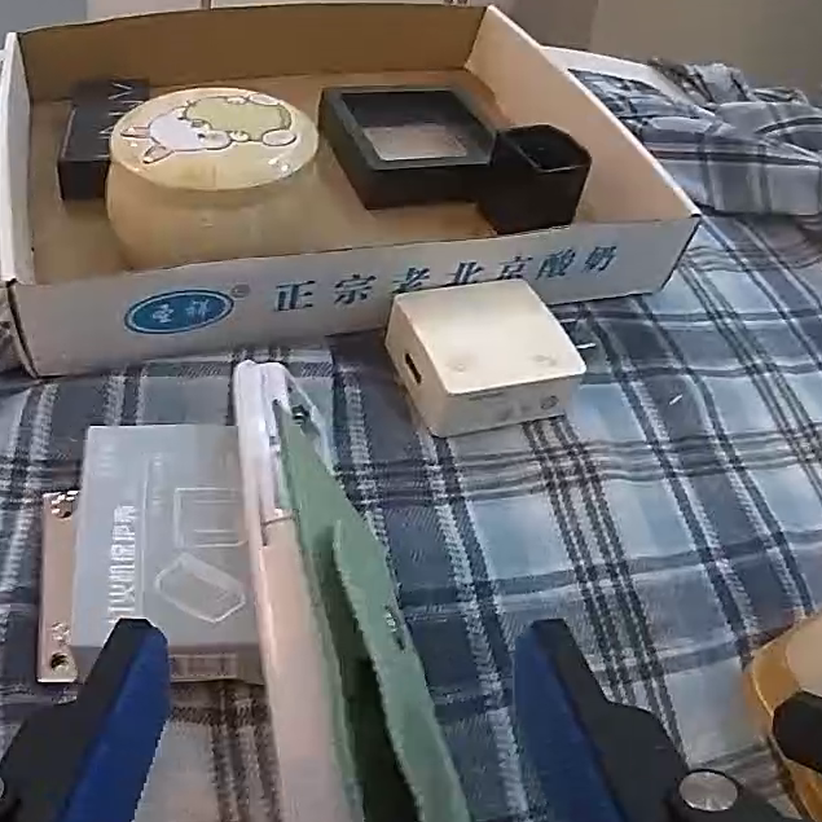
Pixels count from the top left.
To approach the silver flat pack, should a gripper at the image's centre head right or left in the picture? left
A curtain is lowered over the photo from its top edge. Which of the white adapter or the silver flat pack gets covered first? the white adapter
If the camera photo were rotated 180 degrees, which side of the white adapter would the silver flat pack appear on: left or right? right
Which way should the camera turn, right or left, for the round cream tin at (207, 179) to still be visible after whatever is at the centre of the current view has left the frame? left
